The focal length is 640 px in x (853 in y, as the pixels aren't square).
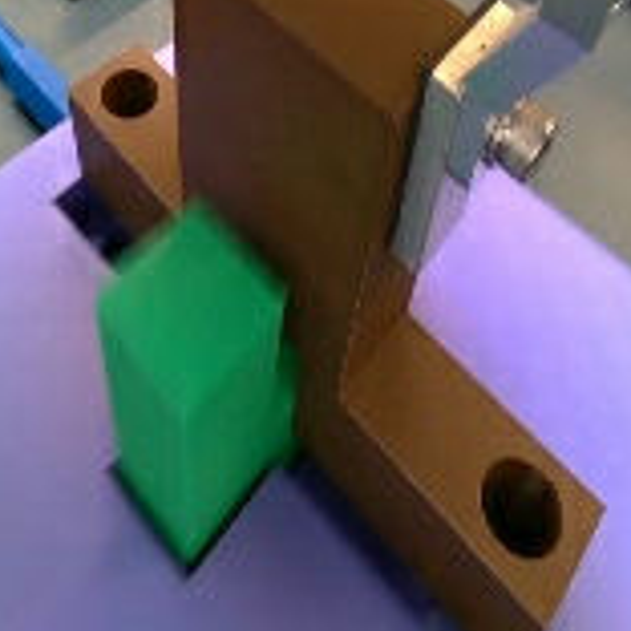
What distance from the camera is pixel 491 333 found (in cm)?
21.6

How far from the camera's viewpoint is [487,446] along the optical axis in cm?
17.1

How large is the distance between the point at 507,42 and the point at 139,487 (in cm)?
12.5

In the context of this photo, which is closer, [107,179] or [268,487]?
[268,487]

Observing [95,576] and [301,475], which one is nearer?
[95,576]

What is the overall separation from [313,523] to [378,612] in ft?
0.08

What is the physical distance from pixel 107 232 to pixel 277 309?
0.12 metres

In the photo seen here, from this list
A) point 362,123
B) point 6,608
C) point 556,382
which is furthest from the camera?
point 556,382

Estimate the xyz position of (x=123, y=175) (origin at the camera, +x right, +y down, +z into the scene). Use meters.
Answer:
(-0.064, -0.035, 0.206)

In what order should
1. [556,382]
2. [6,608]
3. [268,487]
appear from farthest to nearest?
[556,382], [268,487], [6,608]

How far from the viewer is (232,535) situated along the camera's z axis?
6.89 inches

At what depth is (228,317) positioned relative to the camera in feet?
0.45

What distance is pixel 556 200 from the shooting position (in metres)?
0.32

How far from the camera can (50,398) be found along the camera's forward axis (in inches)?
7.28

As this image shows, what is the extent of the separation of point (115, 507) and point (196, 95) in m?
0.09

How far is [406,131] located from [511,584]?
0.285 feet

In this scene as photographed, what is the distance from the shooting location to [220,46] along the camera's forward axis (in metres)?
0.14

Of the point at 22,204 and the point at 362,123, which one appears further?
the point at 22,204

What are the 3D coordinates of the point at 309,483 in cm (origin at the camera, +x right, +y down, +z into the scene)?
(-0.2, 3.6, 18.5)

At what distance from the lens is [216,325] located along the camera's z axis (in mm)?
136

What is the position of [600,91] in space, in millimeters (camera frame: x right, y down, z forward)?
(164, -98, 369)

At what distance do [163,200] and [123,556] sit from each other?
7.9 cm

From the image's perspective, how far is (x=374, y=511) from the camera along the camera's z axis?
0.17m
